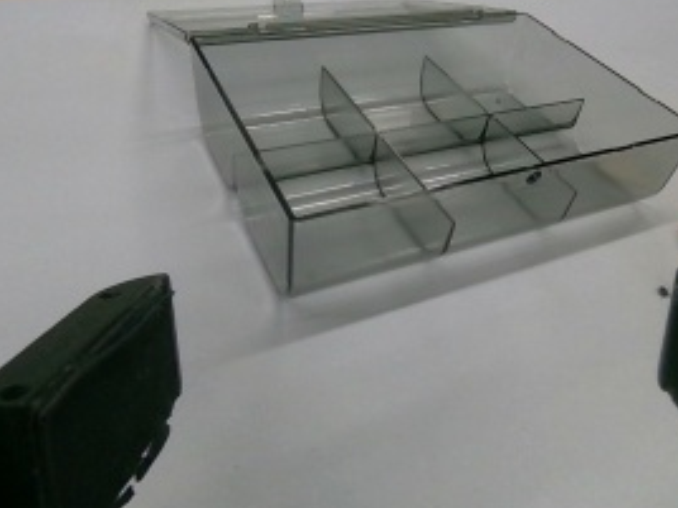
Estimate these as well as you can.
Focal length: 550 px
> Figure out whether point [292, 438] or point [251, 36] is nearer the camera.
point [292, 438]
> What distance separates the box seen at [433, 160] from the camera? Report lengths in centimetres.
25.4
> What's the camera depth reading for point [494, 357]? Report lengths in centimetres.
18.6
> Identify whichever of point [26, 122] and point [481, 54] lies farther from the camera.
point [481, 54]
> From the camera, how far is point [74, 173]? Report lengths in centimetres.
23.6
